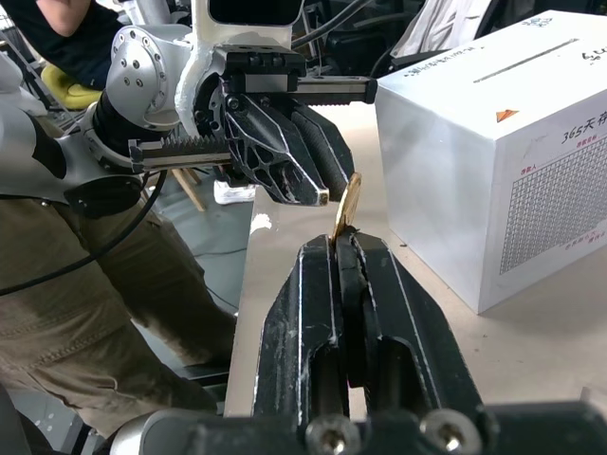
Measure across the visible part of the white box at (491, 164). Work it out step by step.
Real size ~ 20.8 cm
Opposite edges: (491, 34), (491, 305)
Size in pixels = 305 - 34 = 271 px
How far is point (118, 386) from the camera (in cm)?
57.9
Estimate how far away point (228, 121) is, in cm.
15.6
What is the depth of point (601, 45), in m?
0.232
